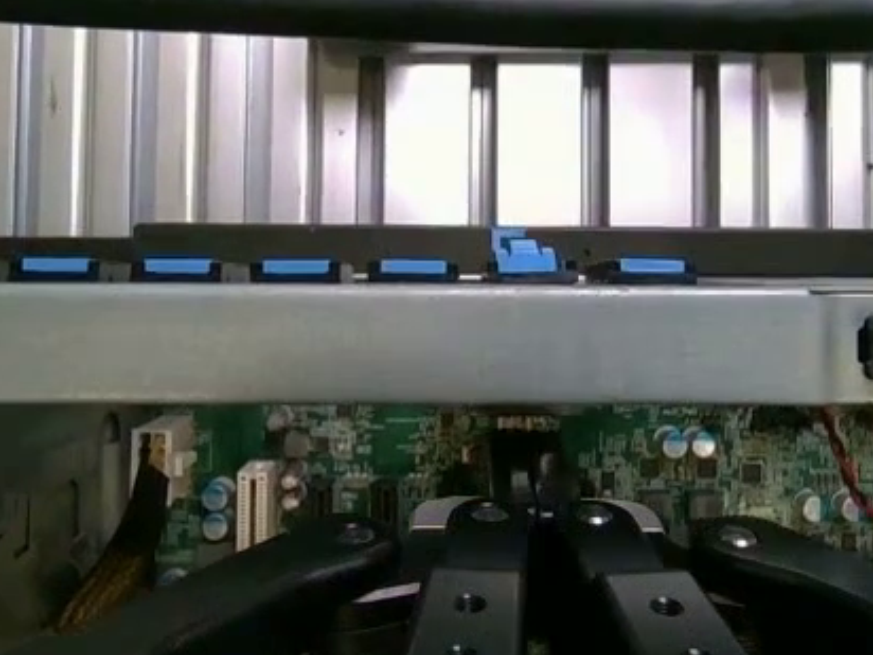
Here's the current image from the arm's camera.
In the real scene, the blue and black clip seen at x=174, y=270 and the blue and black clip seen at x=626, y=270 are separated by 76 millimetres, point to point.
